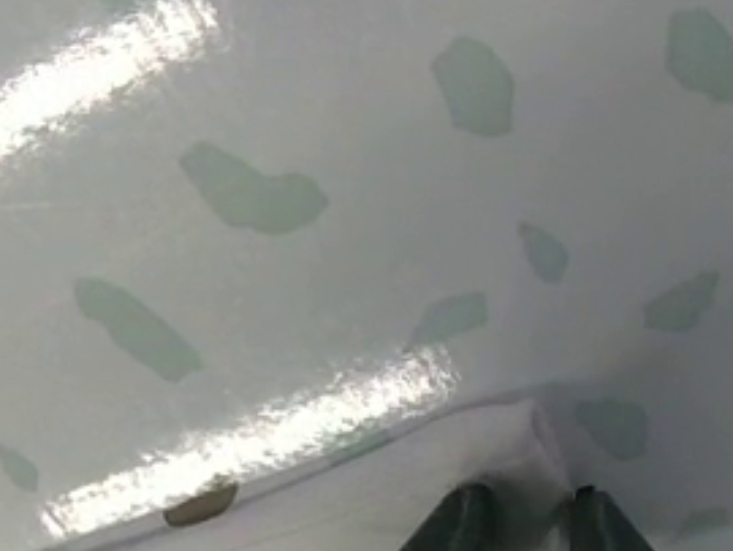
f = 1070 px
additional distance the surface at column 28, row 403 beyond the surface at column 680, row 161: 4 cm
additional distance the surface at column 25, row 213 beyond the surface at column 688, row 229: 2 cm
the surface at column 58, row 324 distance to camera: 15 cm
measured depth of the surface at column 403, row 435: 15 cm
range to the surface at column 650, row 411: 14 cm
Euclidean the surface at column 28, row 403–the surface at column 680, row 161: 10 cm
